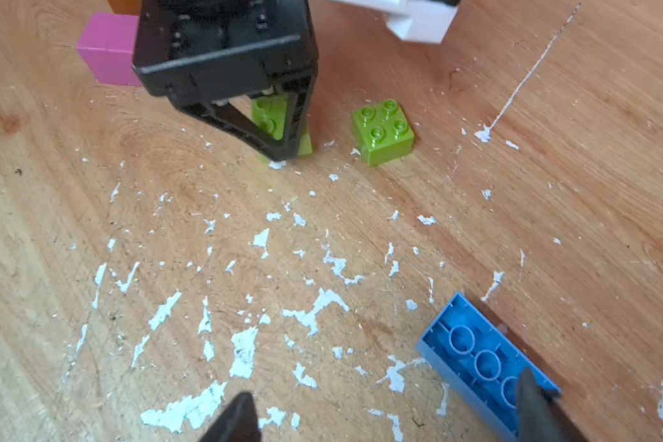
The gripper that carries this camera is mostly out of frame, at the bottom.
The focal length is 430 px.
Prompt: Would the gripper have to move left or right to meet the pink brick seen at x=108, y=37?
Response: Left

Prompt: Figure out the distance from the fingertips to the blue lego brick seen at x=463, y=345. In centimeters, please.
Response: 13.5 cm

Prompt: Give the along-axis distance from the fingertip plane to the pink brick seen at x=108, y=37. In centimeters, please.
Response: 19.2 cm

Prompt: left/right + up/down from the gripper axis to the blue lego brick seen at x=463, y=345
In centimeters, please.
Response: Right 3.7 cm and down 8.7 cm

